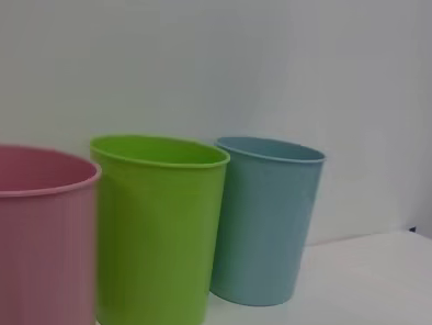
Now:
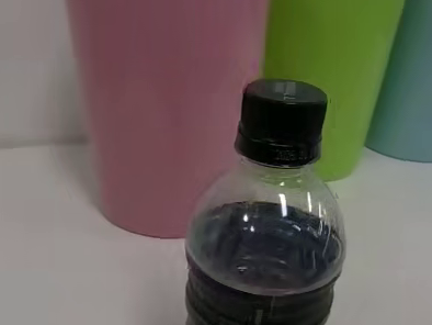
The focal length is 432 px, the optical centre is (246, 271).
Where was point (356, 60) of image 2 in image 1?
[186, 241]
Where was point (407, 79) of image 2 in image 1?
[239, 241]
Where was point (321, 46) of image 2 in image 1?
[153, 233]
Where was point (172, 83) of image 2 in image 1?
[0, 301]
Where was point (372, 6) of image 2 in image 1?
[192, 202]
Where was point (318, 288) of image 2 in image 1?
out of view
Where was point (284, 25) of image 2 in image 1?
[119, 217]
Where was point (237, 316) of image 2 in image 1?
out of view
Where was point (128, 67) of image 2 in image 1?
out of view
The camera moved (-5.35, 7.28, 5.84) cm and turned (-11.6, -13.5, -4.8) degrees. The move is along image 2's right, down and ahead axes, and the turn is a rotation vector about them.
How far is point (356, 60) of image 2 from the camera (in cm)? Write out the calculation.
In image 1: (186, 241)
Lens distortion: small
Corrected for the turn = (186, 241) rotated by (11.6, 13.5, 4.8) degrees = (295, 150)
Shift in y = 150 - 60 = 90 px
Pixels from centre = 150 - 271 = -121 px
Depth = (focal length * move down - pixels from centre * move ahead) / shift = (432 * 7.28 - (-121) * 5.84) / 90 = (3144.96 - (-706.64)) / 90 = 3851.6 / 90 = 42.8 cm
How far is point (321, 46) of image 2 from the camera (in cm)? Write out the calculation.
In image 1: (153, 233)
Lens distortion: small
Corrected for the turn = (153, 233) rotated by (11.6, 13.5, 4.8) degrees = (262, 140)
Shift in y = 140 - 46 = 94 px
Pixels from centre = 140 - 271 = -131 px
Depth = (focal length * move down - pixels from centre * move ahead) / shift = (432 * 7.28 - (-131) * 5.84) / 94 = (3144.96 - (-765.04)) / 94 = 3910 / 94 = 41.6 cm
